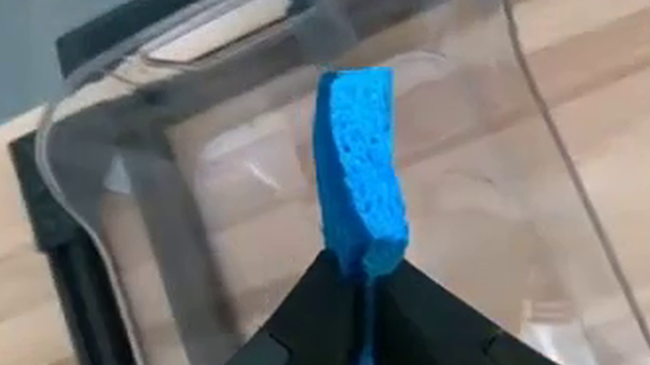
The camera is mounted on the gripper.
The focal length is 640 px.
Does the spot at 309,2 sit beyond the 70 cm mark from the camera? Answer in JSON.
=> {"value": false}
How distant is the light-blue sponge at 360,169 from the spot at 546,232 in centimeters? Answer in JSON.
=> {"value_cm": 20.9}
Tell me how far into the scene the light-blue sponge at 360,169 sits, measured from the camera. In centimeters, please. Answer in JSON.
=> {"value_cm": 9.9}
